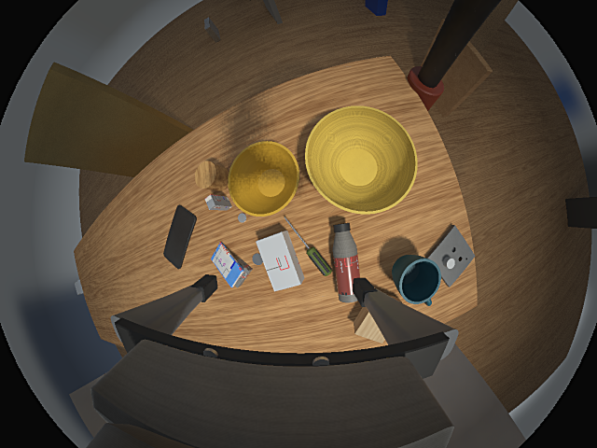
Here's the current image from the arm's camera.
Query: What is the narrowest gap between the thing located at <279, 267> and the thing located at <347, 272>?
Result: 2.5 inches
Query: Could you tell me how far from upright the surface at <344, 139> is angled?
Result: 47°
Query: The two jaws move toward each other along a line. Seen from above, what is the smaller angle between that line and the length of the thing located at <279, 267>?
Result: 70°
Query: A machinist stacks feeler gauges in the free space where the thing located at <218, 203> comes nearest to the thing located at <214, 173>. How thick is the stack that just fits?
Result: 0.8 inches
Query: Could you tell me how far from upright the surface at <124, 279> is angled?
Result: 90°
